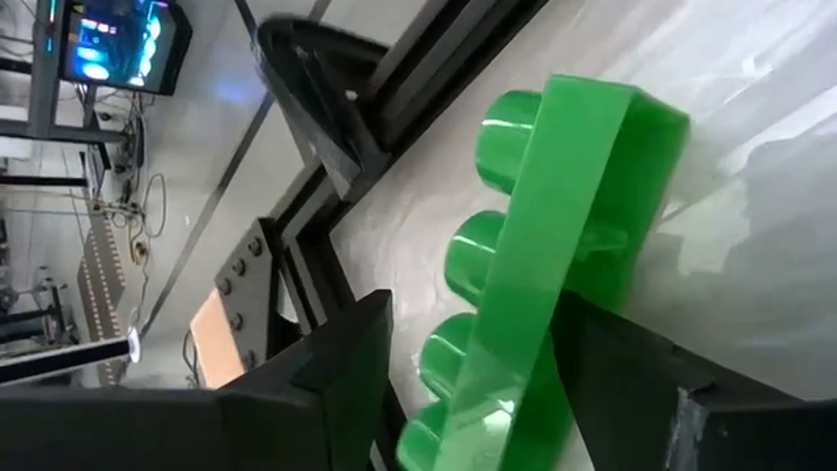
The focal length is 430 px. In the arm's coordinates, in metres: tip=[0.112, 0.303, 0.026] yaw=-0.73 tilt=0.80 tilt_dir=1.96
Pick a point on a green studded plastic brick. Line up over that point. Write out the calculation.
Green studded plastic brick: at (549, 249)
Where the gripper would land: (461, 313)
Offset right in the picture ~ 0.028 m
Offset up in the picture ~ 0.018 m
Picture right, in the arm's axes = (cos(yaw), sin(yaw)) = (cos(-0.73), sin(-0.73)) = (0.745, -0.667)
Picture up, in the arm's axes = (-sin(yaw), cos(yaw)) = (0.667, 0.745)
Move = offset right * picture right + offset up * picture up = 0.028 * (0.745, -0.667) + 0.018 * (0.667, 0.745) = (0.033, -0.005) m
Target = tip + move = (0.112, 0.303) + (0.033, -0.005) = (0.145, 0.298) m
Distance to move = sqrt(0.033**2 + (-0.005)**2) = 0.033 m
Lined up to begin with (within 0.02 m)? 0.033 >= 0.02, so no
